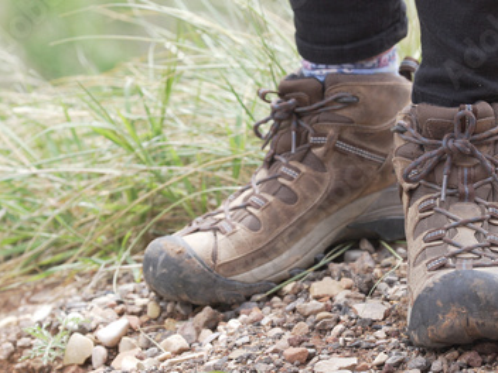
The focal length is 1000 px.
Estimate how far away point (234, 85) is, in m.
1.07
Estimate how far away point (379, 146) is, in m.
0.82
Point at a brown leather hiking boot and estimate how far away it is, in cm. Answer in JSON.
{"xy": [293, 192], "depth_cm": 80.6}
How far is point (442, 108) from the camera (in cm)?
70.0
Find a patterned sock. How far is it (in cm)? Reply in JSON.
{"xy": [354, 68], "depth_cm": 81.4}
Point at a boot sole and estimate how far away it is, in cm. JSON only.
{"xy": [217, 288], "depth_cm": 78.3}
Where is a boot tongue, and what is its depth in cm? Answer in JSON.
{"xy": [446, 119], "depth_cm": 69.7}
